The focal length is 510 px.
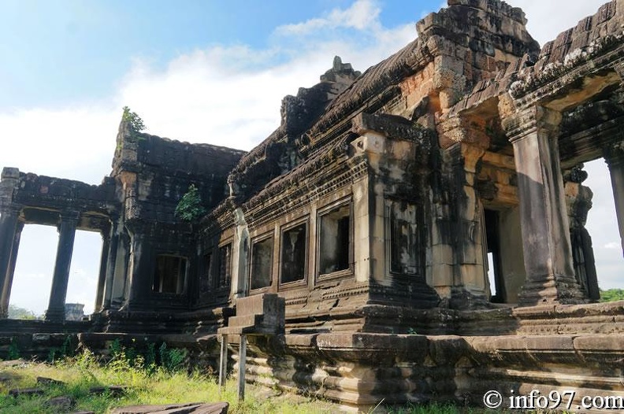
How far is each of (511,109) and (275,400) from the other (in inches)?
204

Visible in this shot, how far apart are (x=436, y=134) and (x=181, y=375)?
6800 mm

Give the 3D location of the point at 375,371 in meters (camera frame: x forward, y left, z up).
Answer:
(5.77, -0.71, -1.85)

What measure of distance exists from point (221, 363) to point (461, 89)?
5890mm

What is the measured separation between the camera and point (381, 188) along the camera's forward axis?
824cm

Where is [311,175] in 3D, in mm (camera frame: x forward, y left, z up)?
(9602, 7, 581)

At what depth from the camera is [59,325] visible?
14.8 metres

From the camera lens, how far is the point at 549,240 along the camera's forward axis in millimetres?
6562

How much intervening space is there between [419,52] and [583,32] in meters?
3.09

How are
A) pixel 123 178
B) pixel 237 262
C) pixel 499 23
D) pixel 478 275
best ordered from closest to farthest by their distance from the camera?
pixel 478 275 < pixel 499 23 < pixel 237 262 < pixel 123 178

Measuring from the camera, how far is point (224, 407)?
548 cm

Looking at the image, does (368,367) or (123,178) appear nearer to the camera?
(368,367)

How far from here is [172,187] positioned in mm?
15766

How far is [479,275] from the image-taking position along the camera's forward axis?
8.10 m

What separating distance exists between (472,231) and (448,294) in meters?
1.11

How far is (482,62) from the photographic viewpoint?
30.6 feet

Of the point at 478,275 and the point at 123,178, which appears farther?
the point at 123,178

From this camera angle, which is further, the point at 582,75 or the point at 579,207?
the point at 579,207

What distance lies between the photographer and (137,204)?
49.3 ft

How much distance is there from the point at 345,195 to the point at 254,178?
487cm

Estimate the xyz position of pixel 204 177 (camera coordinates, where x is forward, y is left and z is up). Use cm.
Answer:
(1614, 338, 93)

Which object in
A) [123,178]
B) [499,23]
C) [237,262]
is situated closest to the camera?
[499,23]

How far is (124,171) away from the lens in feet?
50.0
